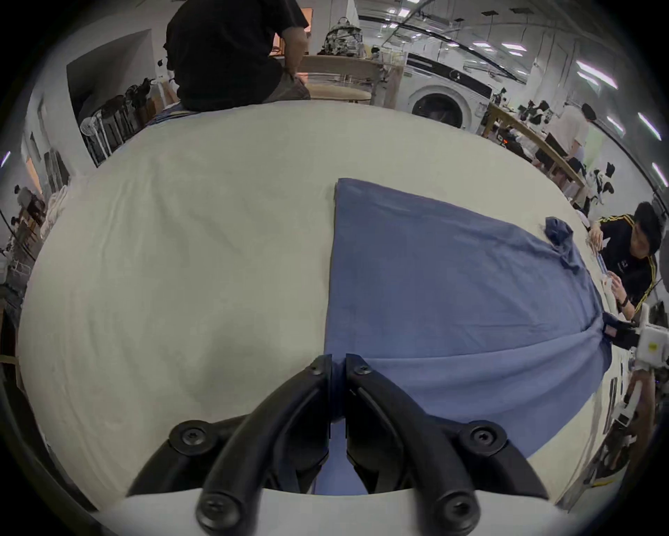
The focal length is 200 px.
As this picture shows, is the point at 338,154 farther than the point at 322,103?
No

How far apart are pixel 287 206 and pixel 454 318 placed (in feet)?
0.68

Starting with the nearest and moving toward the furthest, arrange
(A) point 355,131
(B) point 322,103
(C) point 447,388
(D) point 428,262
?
1. (C) point 447,388
2. (D) point 428,262
3. (A) point 355,131
4. (B) point 322,103

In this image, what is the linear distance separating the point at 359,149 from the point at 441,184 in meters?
0.15

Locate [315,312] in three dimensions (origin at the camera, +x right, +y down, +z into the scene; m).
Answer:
(-0.015, 0.034, 0.152)

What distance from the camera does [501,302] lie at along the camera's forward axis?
17.5 centimetres

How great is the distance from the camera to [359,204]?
210mm

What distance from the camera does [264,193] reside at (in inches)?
8.34

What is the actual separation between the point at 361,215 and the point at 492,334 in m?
0.19

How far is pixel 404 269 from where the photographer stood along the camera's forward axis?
182 millimetres

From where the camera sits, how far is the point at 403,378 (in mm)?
138

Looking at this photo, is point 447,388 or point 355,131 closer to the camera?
point 447,388

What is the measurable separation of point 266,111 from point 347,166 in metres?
0.38

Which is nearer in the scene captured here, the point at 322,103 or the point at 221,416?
the point at 221,416

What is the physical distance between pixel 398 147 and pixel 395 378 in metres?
0.38

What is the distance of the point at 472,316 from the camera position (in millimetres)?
167

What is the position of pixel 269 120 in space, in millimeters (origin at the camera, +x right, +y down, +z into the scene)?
(-150, -343, 361)

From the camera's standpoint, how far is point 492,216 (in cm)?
24.5

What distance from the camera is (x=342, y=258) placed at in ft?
0.59

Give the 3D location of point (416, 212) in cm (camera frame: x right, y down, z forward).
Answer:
(9.6, -6.5, 21.3)

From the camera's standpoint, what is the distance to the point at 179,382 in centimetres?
10.5

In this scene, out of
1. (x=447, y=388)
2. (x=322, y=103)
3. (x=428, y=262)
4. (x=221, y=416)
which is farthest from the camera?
(x=322, y=103)

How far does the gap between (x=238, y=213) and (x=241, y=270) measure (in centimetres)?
7.3
